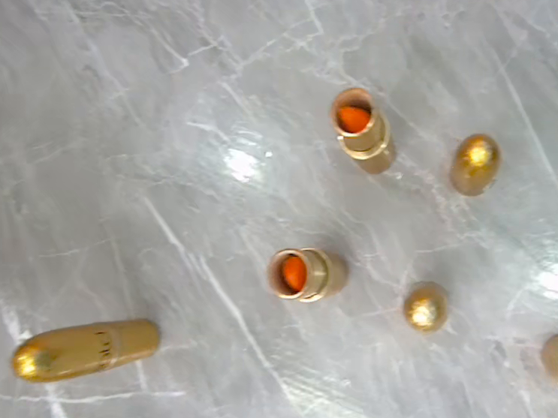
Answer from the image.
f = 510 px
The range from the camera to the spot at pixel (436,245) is 21 centimeters.
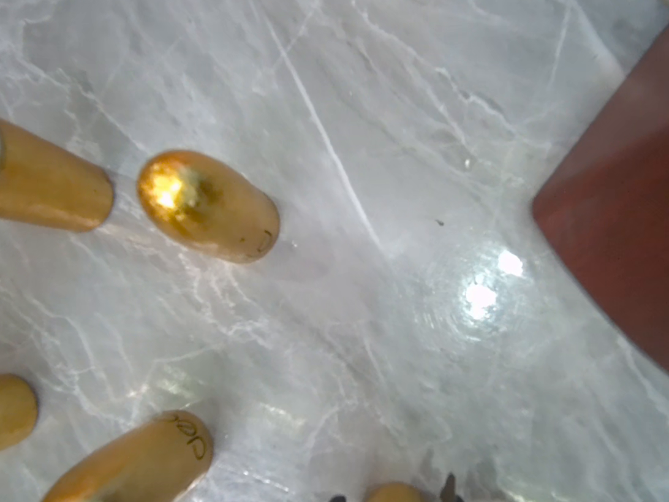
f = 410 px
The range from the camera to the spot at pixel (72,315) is 12 centimeters.
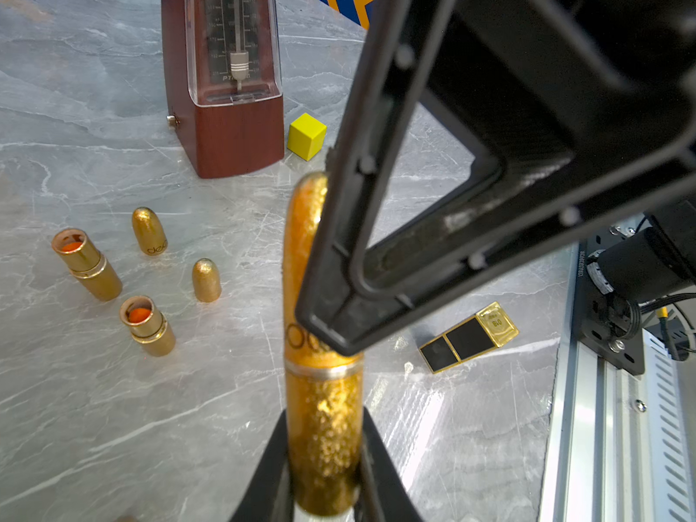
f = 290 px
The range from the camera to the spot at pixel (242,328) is 22 centimeters.
